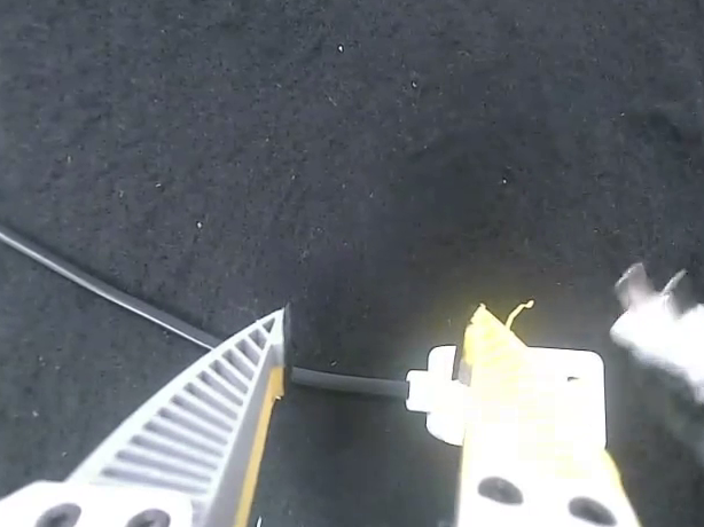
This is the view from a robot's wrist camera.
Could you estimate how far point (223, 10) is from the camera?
178 millimeters
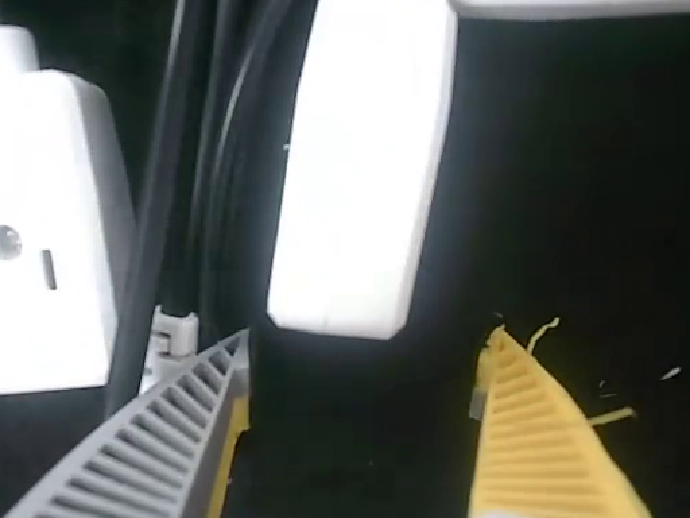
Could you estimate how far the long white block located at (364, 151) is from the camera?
83 millimeters
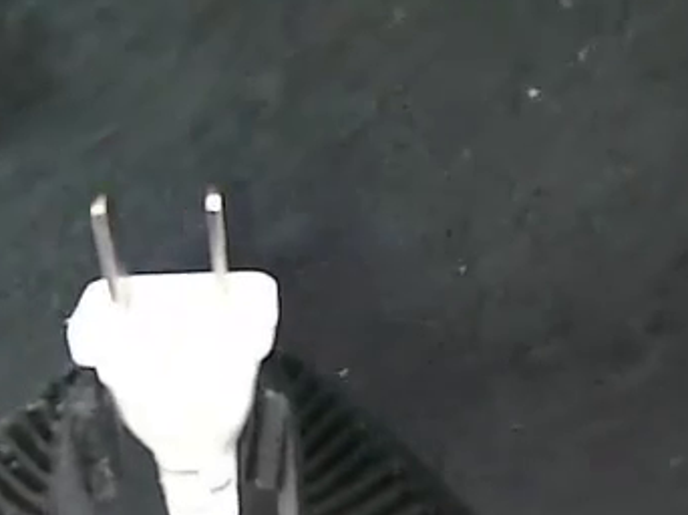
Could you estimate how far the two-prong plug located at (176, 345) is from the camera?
117 millimeters
